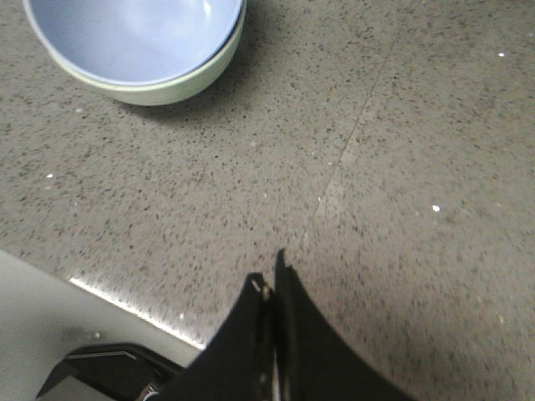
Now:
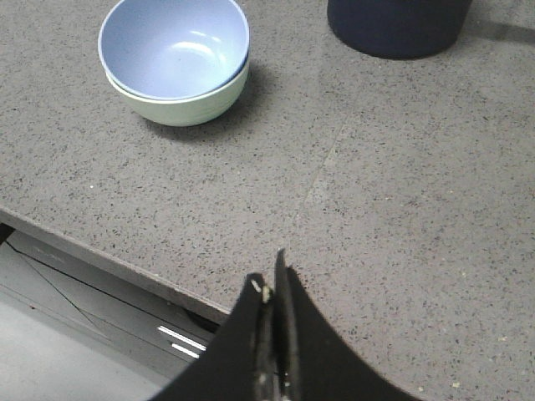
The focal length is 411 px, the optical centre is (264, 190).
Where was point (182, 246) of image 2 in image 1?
[165, 274]
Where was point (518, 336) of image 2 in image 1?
out of view
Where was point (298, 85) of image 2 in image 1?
[312, 31]
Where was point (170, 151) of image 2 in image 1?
[144, 136]
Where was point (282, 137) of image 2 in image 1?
[288, 116]
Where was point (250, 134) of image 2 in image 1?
[246, 110]
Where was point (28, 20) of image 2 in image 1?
out of view
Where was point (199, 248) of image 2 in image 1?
[185, 280]
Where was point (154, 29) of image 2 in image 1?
out of view
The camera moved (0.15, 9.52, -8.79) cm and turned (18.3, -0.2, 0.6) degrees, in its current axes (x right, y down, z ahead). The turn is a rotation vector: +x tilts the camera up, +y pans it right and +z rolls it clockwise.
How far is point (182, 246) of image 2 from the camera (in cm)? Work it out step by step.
Match in image 1: (165, 274)
Lens distortion: small
With the camera's turn undone = (165, 274) rotated by (-18.3, 0.2, -0.6) degrees = (156, 427)
Parallax in y = 427 - 246 = 181 px
Pixels from centre = 427 - 190 = 237 px
Depth = (focal length * move down - pixels from centre * move ahead) / parallax = (411 * 9.52 - 237 * (-8.79)) / 181 = (3912.72 - (-2083.23)) / 181 = 5995.95 / 181 = 33.1 cm
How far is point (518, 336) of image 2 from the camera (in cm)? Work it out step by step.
Match in image 1: out of view, so can't triangulate
Depth by eye ~ 28.0 cm
